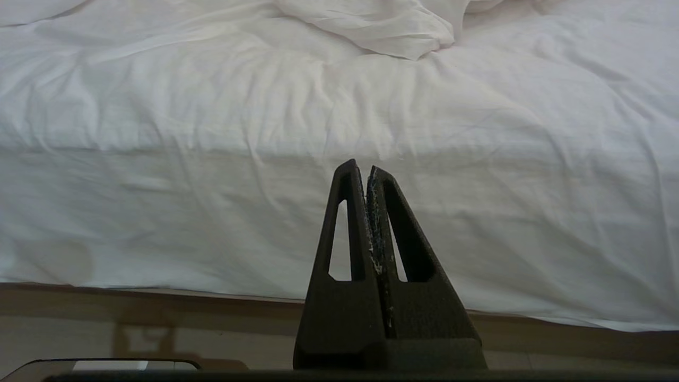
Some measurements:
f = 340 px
Looking through the camera, pixel column 276, row 118 is about 333 millimetres away.
Looking through the camera, pixel column 153, row 200 is about 377 millimetres away.
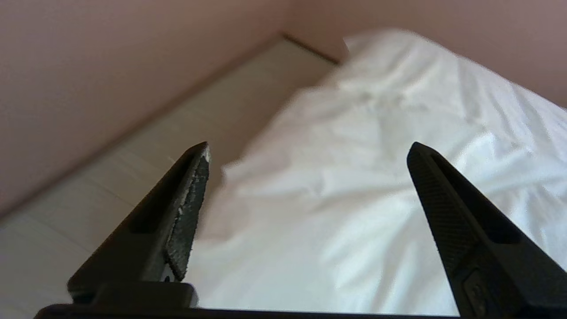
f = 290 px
Looking through the camera, pixel column 37, row 41 is about 699 millimetres away.
Looking through the camera, pixel column 543, row 194 is about 554 millimetres away.
